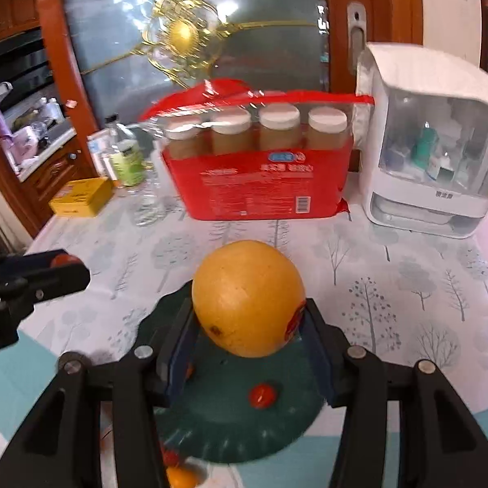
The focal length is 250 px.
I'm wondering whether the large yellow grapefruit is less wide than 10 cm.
yes
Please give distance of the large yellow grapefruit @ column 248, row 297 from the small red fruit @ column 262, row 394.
around 19.4 cm
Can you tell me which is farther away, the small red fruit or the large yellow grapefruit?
the small red fruit
